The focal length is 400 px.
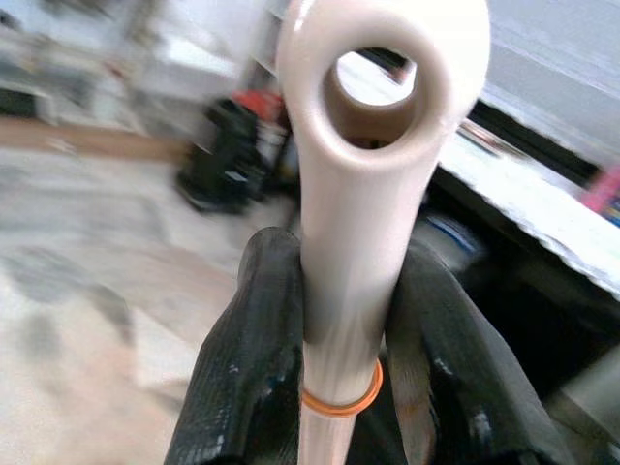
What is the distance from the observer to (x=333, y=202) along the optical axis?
0.218ft

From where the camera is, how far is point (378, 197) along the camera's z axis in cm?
6.4

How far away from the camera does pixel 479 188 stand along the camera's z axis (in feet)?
3.60

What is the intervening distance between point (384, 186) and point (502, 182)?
1.12 metres

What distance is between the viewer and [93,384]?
91.2 centimetres

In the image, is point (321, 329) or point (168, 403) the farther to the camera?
point (168, 403)

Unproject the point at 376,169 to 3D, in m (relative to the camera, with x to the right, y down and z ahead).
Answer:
(0.010, -0.009, 0.061)

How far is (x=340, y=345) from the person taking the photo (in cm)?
8.7

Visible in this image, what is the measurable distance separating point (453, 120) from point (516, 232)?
1.11 meters

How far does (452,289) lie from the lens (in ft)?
0.24

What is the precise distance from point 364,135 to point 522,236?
110.2cm

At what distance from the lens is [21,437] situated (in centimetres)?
79.7

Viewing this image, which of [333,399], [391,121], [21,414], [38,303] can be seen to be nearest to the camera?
[391,121]

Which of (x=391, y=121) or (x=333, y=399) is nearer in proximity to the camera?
(x=391, y=121)

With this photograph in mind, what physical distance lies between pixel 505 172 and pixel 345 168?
1.13 metres

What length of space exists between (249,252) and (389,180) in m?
0.05

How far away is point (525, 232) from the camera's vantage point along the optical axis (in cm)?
102.5

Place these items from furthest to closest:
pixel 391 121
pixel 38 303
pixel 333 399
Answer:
pixel 38 303 > pixel 333 399 > pixel 391 121

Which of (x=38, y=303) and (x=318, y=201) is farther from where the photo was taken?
(x=38, y=303)

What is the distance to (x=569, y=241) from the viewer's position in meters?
0.97

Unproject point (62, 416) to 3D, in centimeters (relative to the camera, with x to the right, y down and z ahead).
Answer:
(-53.9, 39.8, 84.5)

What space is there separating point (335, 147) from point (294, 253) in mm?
31

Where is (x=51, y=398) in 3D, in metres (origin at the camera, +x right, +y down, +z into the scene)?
(-0.573, 0.367, 0.860)
